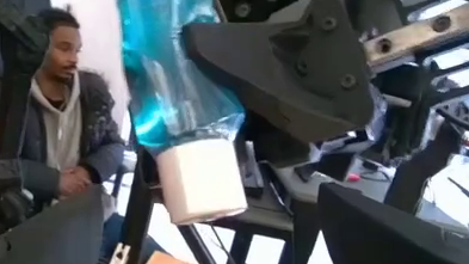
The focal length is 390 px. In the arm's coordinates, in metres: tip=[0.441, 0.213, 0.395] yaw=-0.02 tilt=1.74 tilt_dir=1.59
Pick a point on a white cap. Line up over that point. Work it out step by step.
White cap: at (203, 179)
Going straight down, the gripper lands at: (218, 196)
Offset right in the picture ≈ -0.007 m
Offset up in the picture ≈ -0.008 m, after correcting for the viewing angle (in raw pixels, the point is above the landing spot)
Picture right, in the arm's axes = (cos(yaw), sin(yaw)) = (cos(-0.02), sin(-0.02)) = (1.000, -0.020)
Picture up, in the arm's axes = (-sin(yaw), cos(yaw)) = (0.020, 1.000)
Move = offset right * picture right + offset up * picture up = -0.007 * (1.000, -0.020) + (-0.008) * (0.020, 1.000) = (-0.007, -0.008) m
Goal = tip + move = (0.441, 0.213) + (-0.007, -0.008) = (0.434, 0.205) m
Length of the move = sqrt((-0.007)^2 + (-0.008)^2) = 0.011 m
Lined up to begin with (within 0.02 m)? 0.011 < 0.02, so yes
